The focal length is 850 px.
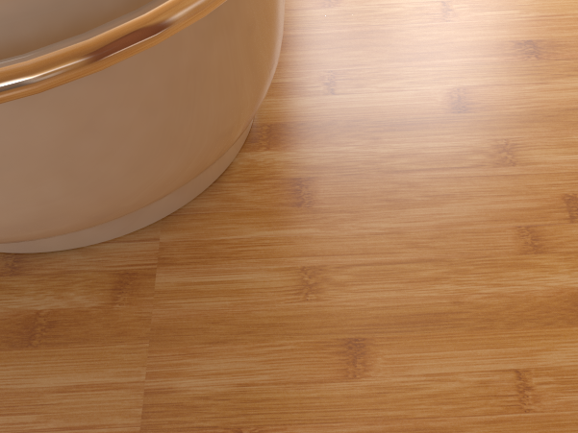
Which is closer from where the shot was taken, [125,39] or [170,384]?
[125,39]

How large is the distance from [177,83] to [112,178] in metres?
0.16

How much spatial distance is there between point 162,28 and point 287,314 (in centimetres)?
57

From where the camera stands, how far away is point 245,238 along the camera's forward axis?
1392mm

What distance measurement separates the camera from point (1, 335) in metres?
1.31

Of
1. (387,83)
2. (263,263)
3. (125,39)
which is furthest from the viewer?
(387,83)

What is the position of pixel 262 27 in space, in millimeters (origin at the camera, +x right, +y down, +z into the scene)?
(-37, -258, 1154)

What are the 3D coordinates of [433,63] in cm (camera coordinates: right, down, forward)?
(28, -29, 162)

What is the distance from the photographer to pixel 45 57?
0.83m

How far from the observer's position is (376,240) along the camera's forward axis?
1.38 metres

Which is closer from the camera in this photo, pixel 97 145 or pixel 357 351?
pixel 97 145

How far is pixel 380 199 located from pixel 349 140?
0.14 meters

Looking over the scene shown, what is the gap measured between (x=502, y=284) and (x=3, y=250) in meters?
0.80

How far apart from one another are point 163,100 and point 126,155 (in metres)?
0.09

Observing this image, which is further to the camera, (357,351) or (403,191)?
(403,191)

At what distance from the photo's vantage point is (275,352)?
4.14 feet

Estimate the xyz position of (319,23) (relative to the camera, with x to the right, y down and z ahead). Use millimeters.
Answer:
(62, -390, 1706)

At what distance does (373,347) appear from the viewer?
1.26 meters

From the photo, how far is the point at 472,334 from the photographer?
1.26 m

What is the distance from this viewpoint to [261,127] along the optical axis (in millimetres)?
1541

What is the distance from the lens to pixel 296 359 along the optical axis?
49.4 inches

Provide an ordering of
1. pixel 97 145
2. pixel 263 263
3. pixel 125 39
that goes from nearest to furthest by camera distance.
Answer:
1. pixel 125 39
2. pixel 97 145
3. pixel 263 263

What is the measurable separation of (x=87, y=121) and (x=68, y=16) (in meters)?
0.16
